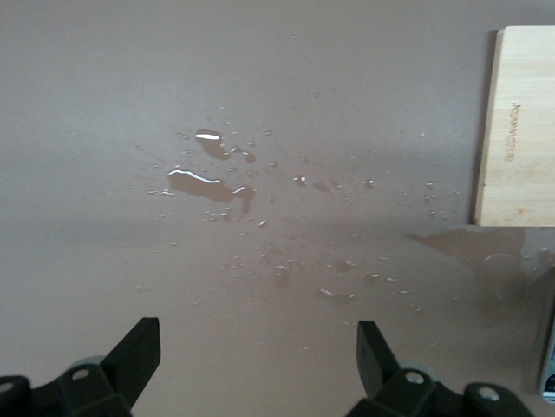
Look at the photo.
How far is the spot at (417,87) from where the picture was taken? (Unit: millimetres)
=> 416 millimetres
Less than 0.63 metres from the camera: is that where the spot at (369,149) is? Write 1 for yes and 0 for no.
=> 1
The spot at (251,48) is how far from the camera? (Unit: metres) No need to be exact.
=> 0.41 metres
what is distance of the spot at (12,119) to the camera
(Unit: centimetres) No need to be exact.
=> 43 centimetres
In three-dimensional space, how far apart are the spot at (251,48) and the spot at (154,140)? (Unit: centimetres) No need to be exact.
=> 17 centimetres
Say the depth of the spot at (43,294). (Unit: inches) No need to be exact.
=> 19 inches
